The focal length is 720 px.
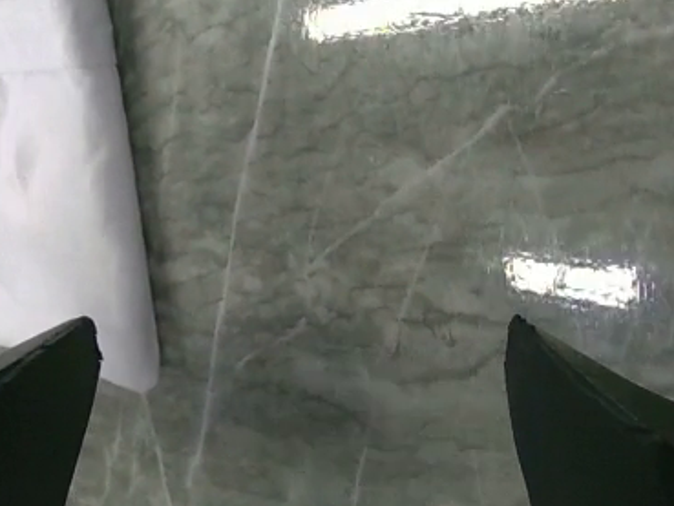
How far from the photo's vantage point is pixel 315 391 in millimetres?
264

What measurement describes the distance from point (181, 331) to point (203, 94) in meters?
0.101

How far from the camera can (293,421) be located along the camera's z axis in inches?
10.81

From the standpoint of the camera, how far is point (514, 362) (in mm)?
142

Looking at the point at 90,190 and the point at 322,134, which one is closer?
the point at 322,134

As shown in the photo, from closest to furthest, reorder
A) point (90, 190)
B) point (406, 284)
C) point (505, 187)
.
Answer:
point (505, 187), point (406, 284), point (90, 190)

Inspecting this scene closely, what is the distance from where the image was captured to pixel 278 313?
10.45 inches

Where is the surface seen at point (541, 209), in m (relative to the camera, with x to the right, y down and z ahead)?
(0.056, -0.012, 0.197)

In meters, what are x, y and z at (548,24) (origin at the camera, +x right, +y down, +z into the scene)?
(0.054, -0.059, 0.185)

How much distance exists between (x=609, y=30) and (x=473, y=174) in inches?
2.05

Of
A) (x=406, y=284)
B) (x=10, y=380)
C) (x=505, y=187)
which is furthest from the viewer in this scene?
(x=406, y=284)

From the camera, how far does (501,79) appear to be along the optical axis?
195 millimetres

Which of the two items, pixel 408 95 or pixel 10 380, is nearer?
pixel 10 380

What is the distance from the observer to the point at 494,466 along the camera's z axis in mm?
226

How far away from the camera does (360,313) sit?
0.796 ft

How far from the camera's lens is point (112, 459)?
1.176 feet

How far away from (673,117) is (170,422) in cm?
24.1

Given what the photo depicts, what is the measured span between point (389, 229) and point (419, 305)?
0.026 m

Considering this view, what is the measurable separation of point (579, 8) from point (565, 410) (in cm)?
11.2

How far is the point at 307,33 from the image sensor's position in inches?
8.99

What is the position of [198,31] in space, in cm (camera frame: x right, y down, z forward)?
(-5.0, -7.9, 25.5)

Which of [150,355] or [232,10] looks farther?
[150,355]

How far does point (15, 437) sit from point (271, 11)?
0.550ft
